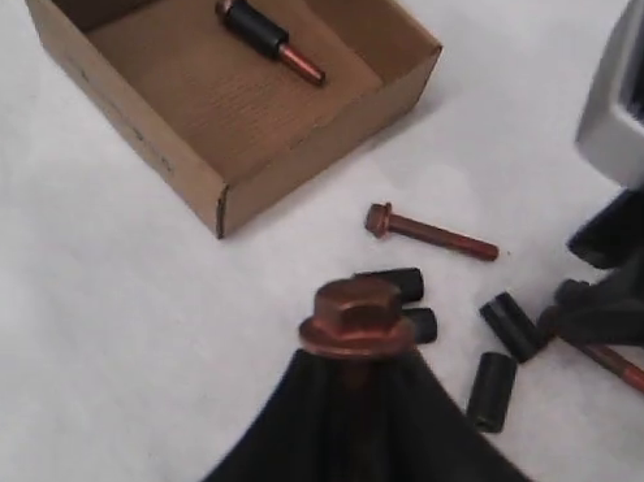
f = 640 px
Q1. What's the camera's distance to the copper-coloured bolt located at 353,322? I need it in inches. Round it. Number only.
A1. 4

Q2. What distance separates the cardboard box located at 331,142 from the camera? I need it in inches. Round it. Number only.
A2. 12

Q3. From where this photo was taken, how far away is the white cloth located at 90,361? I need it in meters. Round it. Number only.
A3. 0.28

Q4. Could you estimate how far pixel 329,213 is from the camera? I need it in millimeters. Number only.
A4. 327

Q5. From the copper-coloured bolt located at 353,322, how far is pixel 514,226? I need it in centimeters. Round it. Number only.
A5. 26

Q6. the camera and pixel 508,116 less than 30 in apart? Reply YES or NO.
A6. YES.

